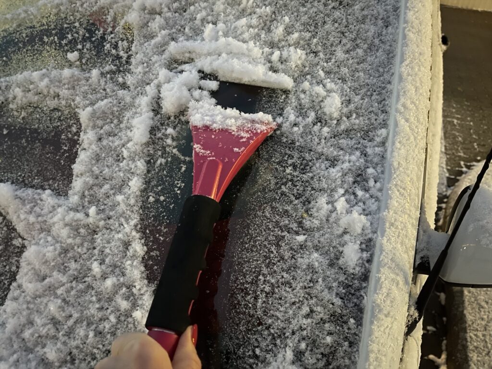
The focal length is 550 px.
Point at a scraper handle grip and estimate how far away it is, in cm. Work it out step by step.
Pixel: (182, 270)
Edges: (161, 344), (204, 196)
Size in pixels = √((204 - 161)² + (344 - 196)²) = 154 px
Physical size ≈ 13.6 cm
Depth = focal length × physical size / size in pixels = 550 × 13.6 / 154 = 48.6 cm
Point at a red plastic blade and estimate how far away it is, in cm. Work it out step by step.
Pixel: (221, 157)
Edges: (193, 193), (270, 126)
Size in pixels = √((270 - 193)² + (193 - 126)²) = 102 px
Physical size ≈ 10.3 cm
Depth = focal length × physical size / size in pixels = 550 × 10.3 / 102 = 55.5 cm
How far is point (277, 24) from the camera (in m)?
0.633
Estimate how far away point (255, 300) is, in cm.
50.5
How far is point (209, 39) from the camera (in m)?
0.626
